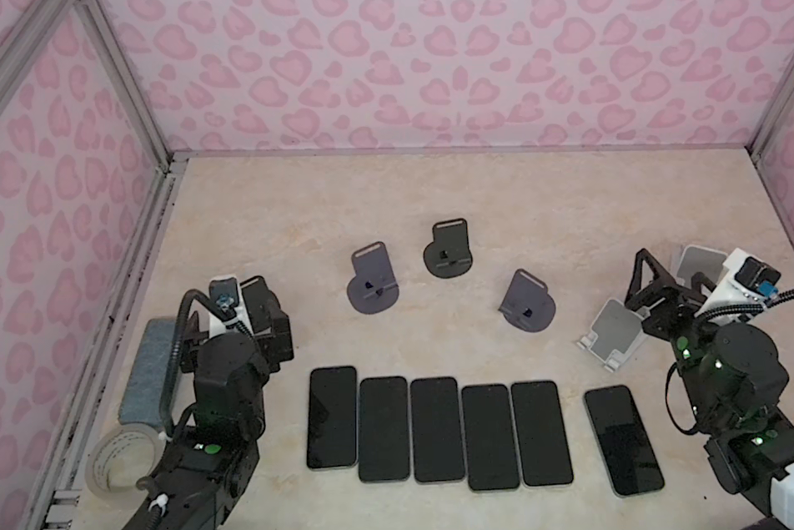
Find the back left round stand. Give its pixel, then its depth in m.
(374, 288), 0.976 m
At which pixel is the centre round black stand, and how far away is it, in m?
(448, 254), 1.023 m
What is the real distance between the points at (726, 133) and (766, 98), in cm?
10.0
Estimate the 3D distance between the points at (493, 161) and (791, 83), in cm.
55.4
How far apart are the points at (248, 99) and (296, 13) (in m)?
0.213
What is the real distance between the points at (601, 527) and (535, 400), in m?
0.179
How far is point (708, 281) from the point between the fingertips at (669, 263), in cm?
5.4
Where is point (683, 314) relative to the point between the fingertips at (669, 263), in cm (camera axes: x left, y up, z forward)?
1.9, -4.9, -9.1
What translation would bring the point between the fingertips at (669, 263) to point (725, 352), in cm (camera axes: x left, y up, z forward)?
2.3, -6.7, -19.8
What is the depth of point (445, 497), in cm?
82.6
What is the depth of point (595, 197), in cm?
116.8
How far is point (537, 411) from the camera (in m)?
0.891
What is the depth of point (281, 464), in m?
0.857
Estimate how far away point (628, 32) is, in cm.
106.9
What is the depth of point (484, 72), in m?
1.122
